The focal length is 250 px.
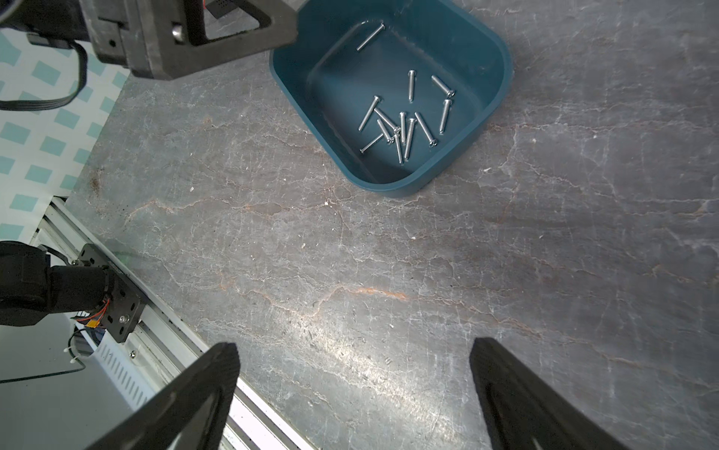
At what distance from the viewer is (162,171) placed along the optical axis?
0.43 m

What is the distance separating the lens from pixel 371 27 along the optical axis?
333mm

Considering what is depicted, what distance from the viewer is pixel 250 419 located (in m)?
0.28

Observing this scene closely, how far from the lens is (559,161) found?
0.23m

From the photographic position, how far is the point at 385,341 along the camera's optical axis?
25.2 cm

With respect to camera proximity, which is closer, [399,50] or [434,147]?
[434,147]

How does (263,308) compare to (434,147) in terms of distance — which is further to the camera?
(263,308)

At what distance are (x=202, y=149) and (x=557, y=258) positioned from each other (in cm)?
48.2

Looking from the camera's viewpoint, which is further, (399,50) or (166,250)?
(166,250)

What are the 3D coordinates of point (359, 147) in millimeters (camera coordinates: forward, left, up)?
(302, -6, 79)

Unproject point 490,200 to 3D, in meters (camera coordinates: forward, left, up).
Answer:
(0.245, -0.133, 0.016)

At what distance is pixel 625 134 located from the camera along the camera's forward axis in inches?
8.62

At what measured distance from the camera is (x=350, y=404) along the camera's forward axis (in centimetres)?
25.1

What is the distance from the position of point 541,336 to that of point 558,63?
0.24 metres

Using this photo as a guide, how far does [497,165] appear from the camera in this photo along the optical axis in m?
0.25

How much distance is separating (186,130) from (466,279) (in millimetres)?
480

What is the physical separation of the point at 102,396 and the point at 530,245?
1.939 feet

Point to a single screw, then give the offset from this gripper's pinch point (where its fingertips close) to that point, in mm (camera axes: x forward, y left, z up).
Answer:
[370,36], offset (230, -21, 269)
